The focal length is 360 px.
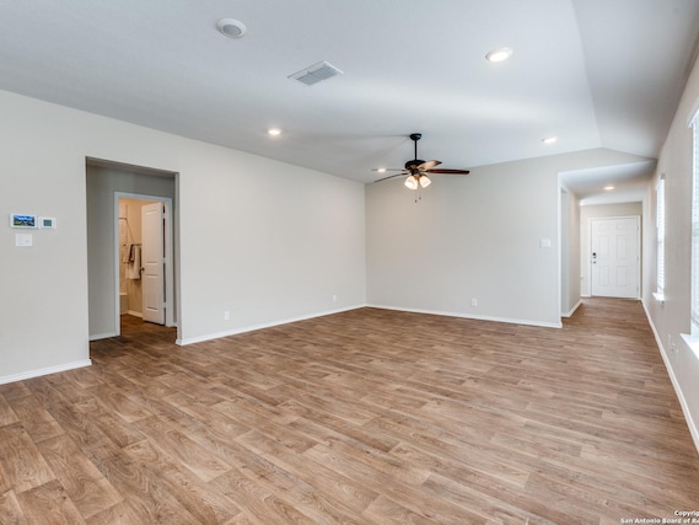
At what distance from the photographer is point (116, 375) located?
11.4 ft

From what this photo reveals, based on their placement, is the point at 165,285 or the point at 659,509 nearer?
the point at 659,509

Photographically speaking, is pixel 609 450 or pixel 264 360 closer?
pixel 609 450

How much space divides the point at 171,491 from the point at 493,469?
1747 mm

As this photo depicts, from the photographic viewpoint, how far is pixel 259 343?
15.6 ft

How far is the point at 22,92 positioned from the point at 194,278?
8.48ft

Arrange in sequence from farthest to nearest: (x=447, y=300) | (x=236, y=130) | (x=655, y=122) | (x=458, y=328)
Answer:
(x=447, y=300) → (x=458, y=328) → (x=236, y=130) → (x=655, y=122)

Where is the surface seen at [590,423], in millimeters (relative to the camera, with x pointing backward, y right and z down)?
(-2603, 1691, 1134)

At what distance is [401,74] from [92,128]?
3378 mm

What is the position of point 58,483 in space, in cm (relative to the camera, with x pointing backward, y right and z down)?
(-184, -156, 119)

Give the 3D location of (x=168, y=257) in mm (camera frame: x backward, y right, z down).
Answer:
(-5974, -3102, -85)

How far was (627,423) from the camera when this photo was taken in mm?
2607

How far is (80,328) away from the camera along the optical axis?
377 centimetres

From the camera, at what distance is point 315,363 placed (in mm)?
3939

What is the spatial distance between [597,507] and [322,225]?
5698 millimetres

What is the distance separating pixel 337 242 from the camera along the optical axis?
722cm

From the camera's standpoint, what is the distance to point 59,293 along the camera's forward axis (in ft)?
11.9

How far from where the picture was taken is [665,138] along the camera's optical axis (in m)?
4.03

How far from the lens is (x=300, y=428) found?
249 cm

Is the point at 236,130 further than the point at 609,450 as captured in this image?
Yes

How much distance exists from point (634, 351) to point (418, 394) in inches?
124

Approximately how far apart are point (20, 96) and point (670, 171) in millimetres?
6353

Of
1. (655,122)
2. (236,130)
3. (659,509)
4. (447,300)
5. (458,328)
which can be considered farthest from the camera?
(447,300)
